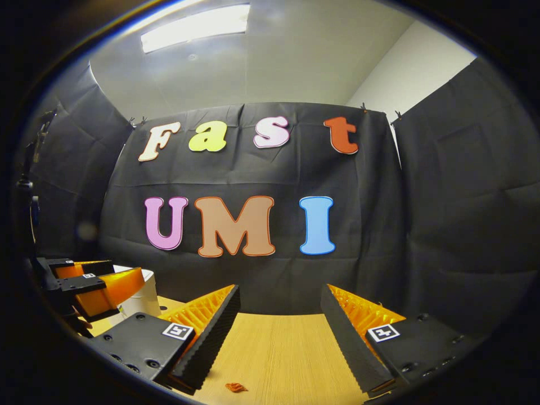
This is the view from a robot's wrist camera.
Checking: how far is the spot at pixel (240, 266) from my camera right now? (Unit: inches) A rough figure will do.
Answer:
Approximately 29 in
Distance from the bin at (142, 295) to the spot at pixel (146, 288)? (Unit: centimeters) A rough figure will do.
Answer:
Approximately 4 cm
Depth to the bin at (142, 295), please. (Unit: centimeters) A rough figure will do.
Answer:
Approximately 33 cm
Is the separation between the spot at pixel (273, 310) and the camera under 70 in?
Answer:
Yes
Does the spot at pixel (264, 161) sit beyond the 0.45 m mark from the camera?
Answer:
Yes
